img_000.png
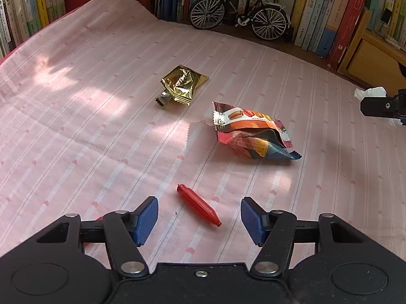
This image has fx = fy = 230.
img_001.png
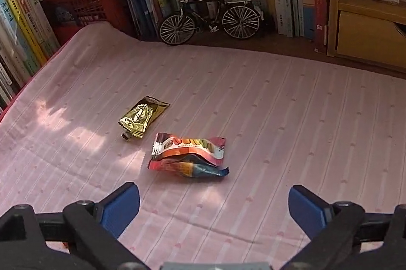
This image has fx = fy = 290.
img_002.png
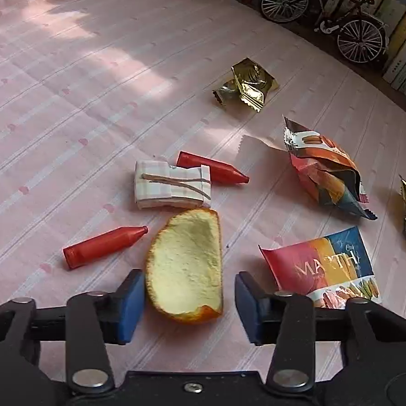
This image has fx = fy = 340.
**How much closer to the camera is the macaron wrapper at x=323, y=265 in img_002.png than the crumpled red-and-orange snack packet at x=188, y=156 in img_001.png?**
12.4 cm.

